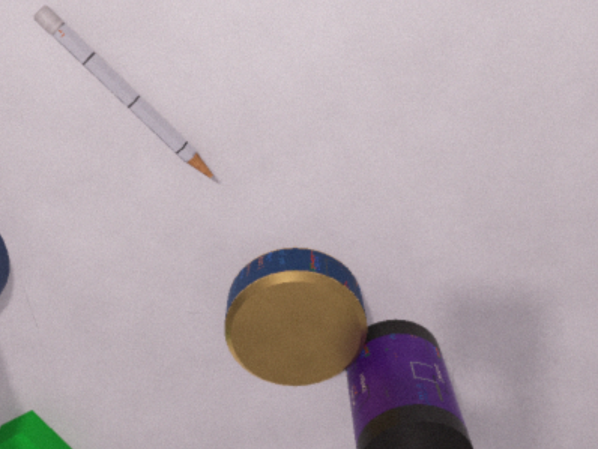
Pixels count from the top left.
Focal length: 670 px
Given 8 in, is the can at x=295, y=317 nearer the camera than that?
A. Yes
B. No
B
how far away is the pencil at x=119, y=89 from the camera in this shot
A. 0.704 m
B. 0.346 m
B
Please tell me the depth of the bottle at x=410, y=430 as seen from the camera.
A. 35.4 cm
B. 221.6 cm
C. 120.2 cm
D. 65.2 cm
A
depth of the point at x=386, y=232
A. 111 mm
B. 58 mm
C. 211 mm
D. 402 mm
D
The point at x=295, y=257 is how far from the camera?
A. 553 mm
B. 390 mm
B
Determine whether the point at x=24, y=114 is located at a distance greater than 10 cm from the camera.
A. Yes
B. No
A
